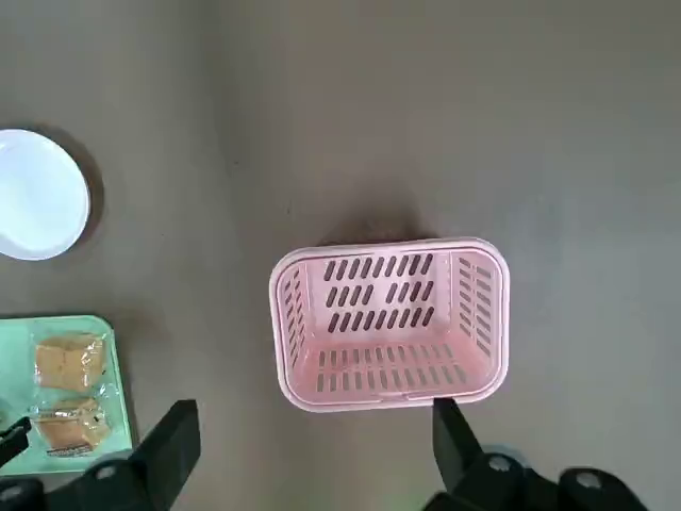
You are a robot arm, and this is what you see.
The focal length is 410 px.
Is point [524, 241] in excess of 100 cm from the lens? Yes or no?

no

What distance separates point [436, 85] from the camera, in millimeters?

560 mm

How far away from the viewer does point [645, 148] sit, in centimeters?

57.4 cm

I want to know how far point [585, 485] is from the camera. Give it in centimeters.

9.1 cm

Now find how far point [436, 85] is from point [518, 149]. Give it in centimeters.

14.6 cm

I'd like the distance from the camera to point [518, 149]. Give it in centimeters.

57.6 cm

